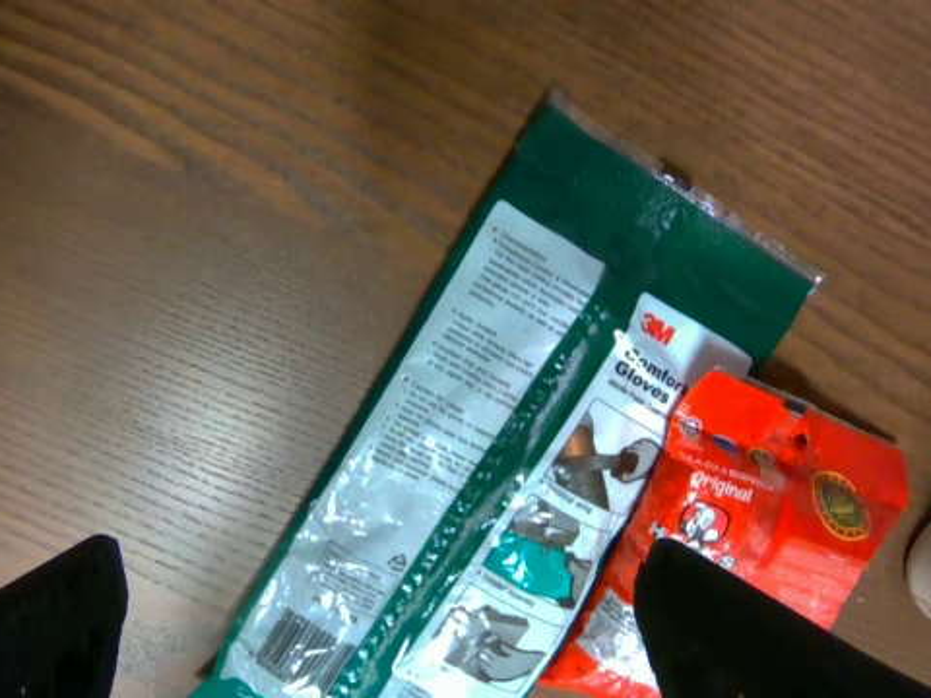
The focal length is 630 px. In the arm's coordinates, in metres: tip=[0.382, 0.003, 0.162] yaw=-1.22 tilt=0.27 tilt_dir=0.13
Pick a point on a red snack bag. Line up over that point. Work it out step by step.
Red snack bag: at (774, 491)
Spot straight below the gripper: (350, 352)
Error right in the picture ≈ 0.169 m
Error up in the picture ≈ -0.051 m
Picture right, in the arm's axes = (cos(yaw), sin(yaw)) = (cos(-1.22), sin(-1.22)) = (0.344, -0.939)
Picture up, in the arm's axes = (-sin(yaw), cos(yaw)) = (0.939, 0.344)
Move = error right × picture right + error up × picture up = 0.169 × (0.344, -0.939) + (-0.051) × (0.939, 0.344) = (0.010, -0.176) m
New position = tip + move = (0.382, 0.003) + (0.010, -0.176) = (0.392, -0.173) m
Distance to move = √(0.010² + (-0.176)²) = 0.176 m
Lined up before the move (within 0.02 m)? 0.176 ≥ 0.02, so no
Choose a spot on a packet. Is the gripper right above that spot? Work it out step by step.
Packet: at (608, 291)
Spot straight below the gripper: (350, 352)
Error right in the picture ≈ 0.102 m
Error up in the picture ≈ 0.026 m
Picture right, in the arm's axes = (cos(yaw), sin(yaw)) = (cos(-1.22), sin(-1.22)) = (0.344, -0.939)
Picture up, in the arm's axes = (-sin(yaw), cos(yaw)) = (0.939, 0.344)
Move = error right × picture right + error up × picture up = 0.102 × (0.344, -0.939) + 0.026 × (0.939, 0.344) = (0.060, -0.087) m
New position = tip + move = (0.382, 0.003) + (0.060, -0.087) = (0.442, -0.084) m
Distance to move = √(0.060² + (-0.087)²) = 0.106 m
Lined up (within 0.02 m)? 0.106 ≥ 0.02, so no
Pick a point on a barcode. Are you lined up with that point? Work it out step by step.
Barcode: at (301, 656)
Spot straight below the gripper: (350, 352)
Error right in the picture ≈ -0.022 m
Error up in the picture ≈ -0.137 m
Picture right, in the arm's axes = (cos(yaw), sin(yaw)) = (cos(-1.22), sin(-1.22)) = (0.344, -0.939)
Picture up, in the arm's axes = (-sin(yaw), cos(yaw)) = (0.939, 0.344)
Move = error right × picture right + error up × picture up = -0.022 × (0.344, -0.939) + (-0.137) × (0.939, 0.344) = (-0.136, -0.026) m
New position = tip + move = (0.382, 0.003) + (-0.136, -0.026) = (0.246, -0.023) m
Distance to move = √((-0.136)² + (-0.026)²) = 0.138 m
Lined up (within 0.02 m)? 0.138 ≥ 0.02, so no
